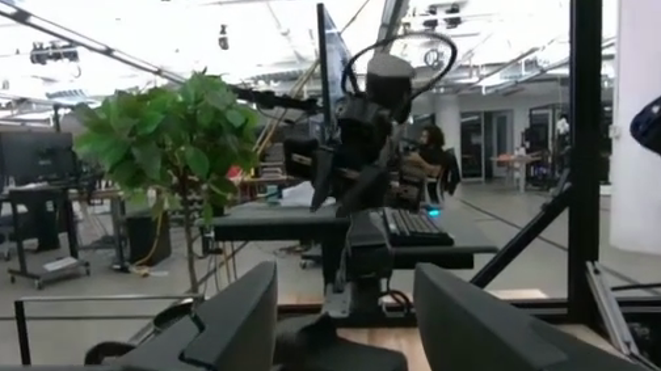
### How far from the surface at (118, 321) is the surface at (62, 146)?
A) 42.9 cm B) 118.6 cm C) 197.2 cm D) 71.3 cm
C

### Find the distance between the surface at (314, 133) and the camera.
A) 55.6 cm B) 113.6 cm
A

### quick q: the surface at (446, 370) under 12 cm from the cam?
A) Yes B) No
A

